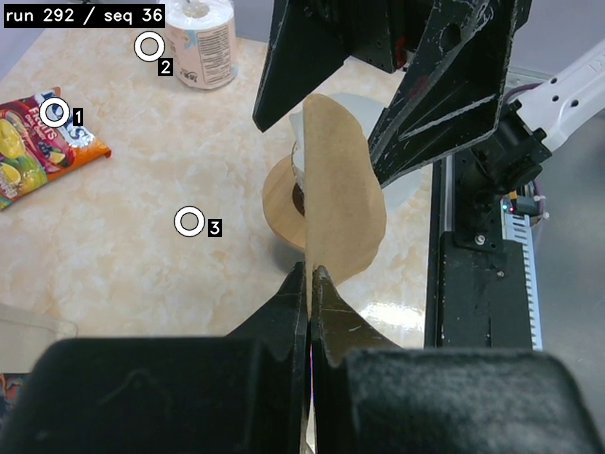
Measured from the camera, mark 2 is 65 cm away.
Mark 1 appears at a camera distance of 50 cm.
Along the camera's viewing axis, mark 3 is 50 cm out.
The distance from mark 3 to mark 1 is 24 cm.
